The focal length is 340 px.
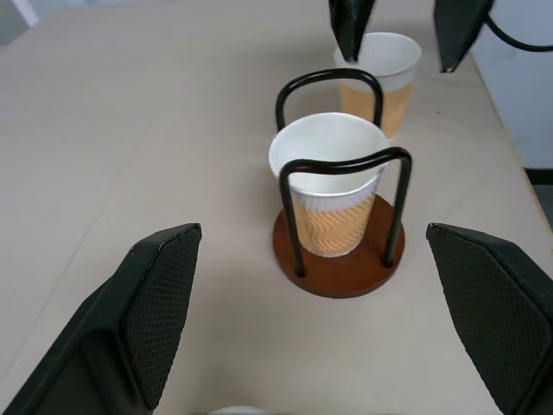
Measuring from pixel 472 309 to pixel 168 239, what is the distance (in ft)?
0.244

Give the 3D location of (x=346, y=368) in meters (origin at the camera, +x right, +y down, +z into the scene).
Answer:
(0.046, 0.106, 0.224)

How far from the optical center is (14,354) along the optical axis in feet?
0.860

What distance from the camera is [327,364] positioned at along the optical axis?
227mm

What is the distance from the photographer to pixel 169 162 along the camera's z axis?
368 millimetres

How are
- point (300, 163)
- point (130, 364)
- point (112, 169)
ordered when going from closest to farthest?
1. point (130, 364)
2. point (300, 163)
3. point (112, 169)

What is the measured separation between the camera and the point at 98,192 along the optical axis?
35.8 cm

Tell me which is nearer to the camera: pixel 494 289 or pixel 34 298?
pixel 494 289

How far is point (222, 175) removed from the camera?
0.344 meters

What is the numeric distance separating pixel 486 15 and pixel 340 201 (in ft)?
0.362

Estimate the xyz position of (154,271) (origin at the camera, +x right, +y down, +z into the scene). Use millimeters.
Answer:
(-25, 13, 70)

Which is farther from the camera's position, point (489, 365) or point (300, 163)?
point (300, 163)

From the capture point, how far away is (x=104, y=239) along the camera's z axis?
1.045 ft

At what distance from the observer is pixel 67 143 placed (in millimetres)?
419

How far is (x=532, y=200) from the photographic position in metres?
0.281

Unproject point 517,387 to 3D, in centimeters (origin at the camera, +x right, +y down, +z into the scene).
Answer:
(4.7, 3.5, 6.6)

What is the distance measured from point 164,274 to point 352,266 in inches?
7.95

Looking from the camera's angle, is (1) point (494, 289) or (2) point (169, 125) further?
(2) point (169, 125)

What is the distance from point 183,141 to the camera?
0.386m

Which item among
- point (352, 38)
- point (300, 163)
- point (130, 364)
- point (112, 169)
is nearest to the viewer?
point (130, 364)

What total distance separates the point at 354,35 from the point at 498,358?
11.8 cm

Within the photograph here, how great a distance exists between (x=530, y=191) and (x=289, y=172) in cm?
23.6

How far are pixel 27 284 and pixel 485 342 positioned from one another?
0.354 metres
